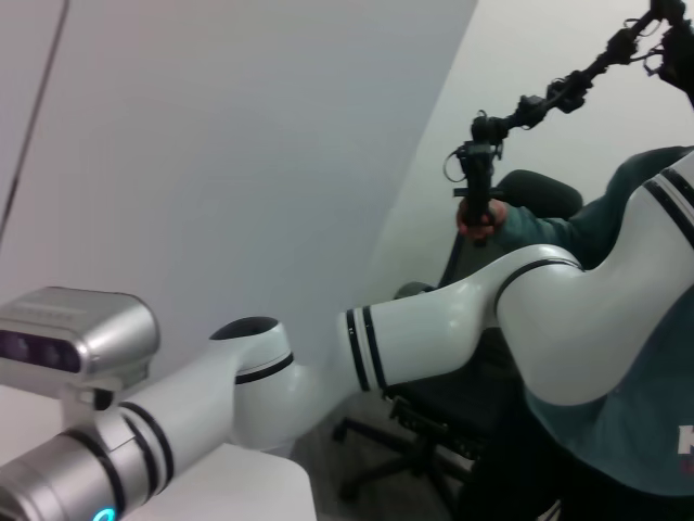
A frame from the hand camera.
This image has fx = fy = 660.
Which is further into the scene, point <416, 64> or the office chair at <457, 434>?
The office chair at <457, 434>

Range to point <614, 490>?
114.8 cm

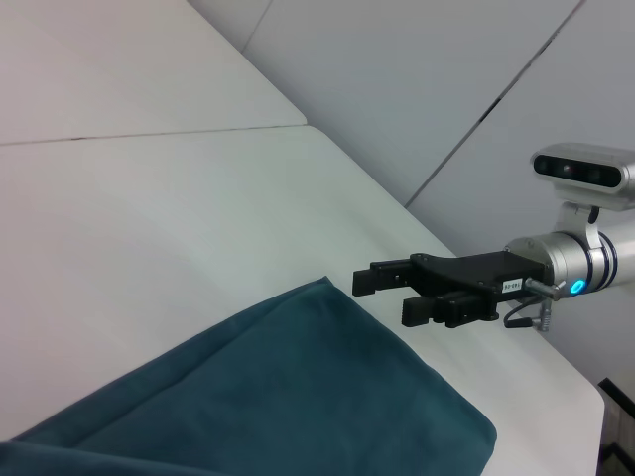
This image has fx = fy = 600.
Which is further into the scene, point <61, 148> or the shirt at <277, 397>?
Point <61, 148>

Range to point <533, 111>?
84.5 cm

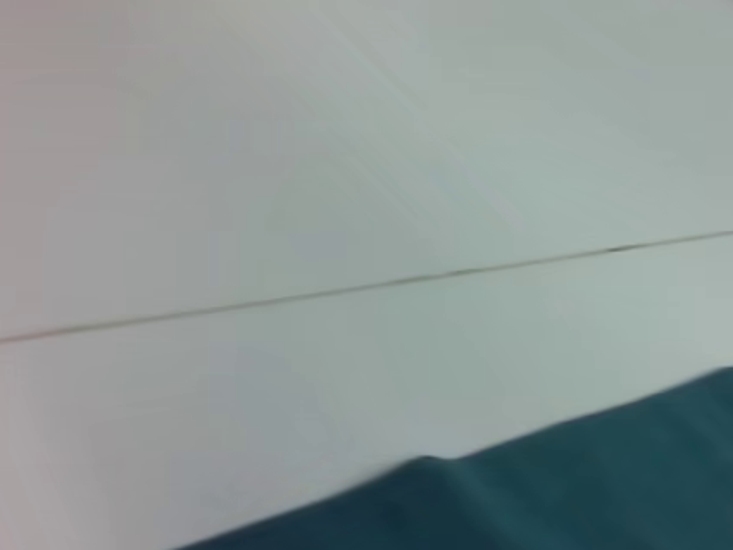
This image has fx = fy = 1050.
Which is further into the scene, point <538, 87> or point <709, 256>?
Point <538, 87>

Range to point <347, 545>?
31.6 cm

